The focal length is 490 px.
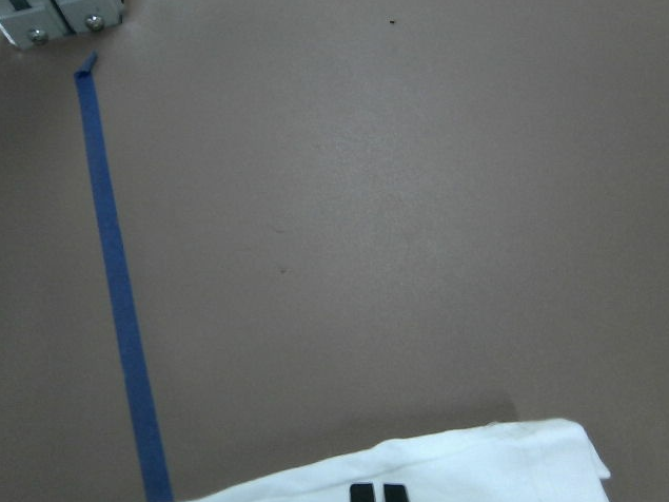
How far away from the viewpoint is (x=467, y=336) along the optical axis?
21.8 centimetres

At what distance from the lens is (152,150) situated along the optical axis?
0.862 feet

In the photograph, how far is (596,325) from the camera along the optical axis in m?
0.220

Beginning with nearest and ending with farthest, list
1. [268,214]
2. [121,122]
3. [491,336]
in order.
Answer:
1. [491,336]
2. [268,214]
3. [121,122]

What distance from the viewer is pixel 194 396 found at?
20.8 cm

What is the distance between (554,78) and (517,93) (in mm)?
26

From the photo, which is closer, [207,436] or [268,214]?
[207,436]

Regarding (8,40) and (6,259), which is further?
(8,40)

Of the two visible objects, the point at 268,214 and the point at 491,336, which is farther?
the point at 268,214

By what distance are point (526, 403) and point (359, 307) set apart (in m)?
0.081

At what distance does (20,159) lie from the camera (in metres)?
0.261

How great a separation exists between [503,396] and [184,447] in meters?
0.134

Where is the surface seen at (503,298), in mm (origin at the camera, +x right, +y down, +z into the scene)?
(78, 22, 226)

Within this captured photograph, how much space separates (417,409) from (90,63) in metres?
0.265

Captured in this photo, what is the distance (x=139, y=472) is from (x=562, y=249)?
213mm

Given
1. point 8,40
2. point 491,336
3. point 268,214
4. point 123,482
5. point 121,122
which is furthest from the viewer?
point 8,40

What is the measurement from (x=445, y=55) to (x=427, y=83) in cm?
2.6

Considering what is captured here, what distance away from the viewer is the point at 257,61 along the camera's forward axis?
290mm

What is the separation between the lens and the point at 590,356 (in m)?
0.214

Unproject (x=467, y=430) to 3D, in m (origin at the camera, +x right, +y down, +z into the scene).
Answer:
(0.049, 0.066, 0.179)

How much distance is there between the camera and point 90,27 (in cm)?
29.2

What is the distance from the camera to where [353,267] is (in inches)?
9.17

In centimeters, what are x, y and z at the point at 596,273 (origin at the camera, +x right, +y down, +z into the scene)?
(12.4, 1.1, 23.0)
